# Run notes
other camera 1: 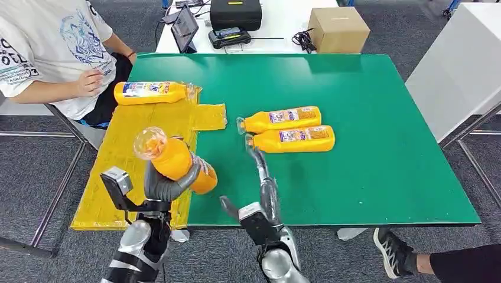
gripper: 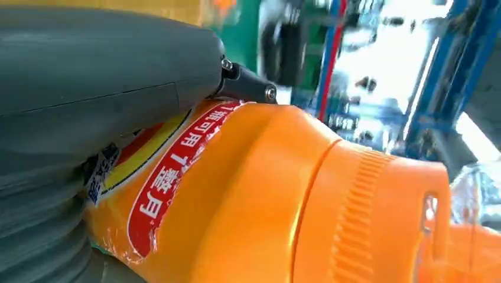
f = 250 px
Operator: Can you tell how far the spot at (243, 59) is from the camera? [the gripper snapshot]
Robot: 70.6 cm.
